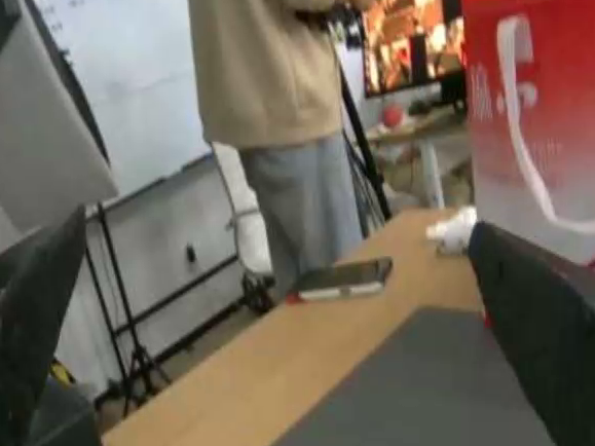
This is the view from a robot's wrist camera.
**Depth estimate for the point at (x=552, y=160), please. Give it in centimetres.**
About 44.4 centimetres from the camera.

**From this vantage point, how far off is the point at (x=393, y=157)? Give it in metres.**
Maybe 1.952 metres.

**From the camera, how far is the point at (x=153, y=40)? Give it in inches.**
Roughly 111.2 inches from the viewpoint.

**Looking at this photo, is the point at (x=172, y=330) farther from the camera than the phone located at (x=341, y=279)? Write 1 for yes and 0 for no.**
1

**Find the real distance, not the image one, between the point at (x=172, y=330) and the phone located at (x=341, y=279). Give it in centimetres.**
~247.6 centimetres

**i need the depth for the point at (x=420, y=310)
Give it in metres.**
0.650 metres from the camera.

